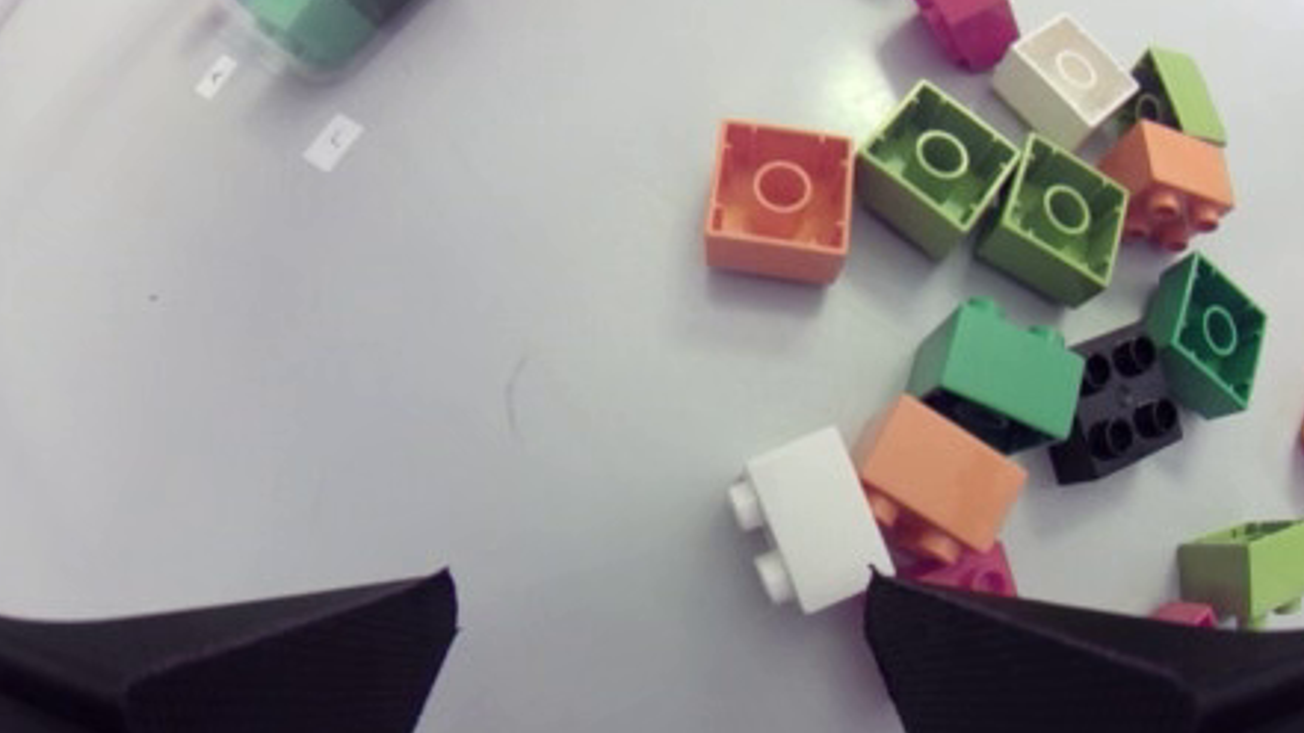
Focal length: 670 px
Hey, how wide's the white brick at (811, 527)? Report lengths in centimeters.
2.0 centimeters.
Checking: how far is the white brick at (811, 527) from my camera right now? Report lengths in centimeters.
12.2 centimeters.
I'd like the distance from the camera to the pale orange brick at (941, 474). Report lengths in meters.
0.121 meters.
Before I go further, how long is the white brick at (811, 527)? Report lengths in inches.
1.2 inches.
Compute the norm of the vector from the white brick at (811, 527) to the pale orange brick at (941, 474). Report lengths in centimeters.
2.8 centimeters.
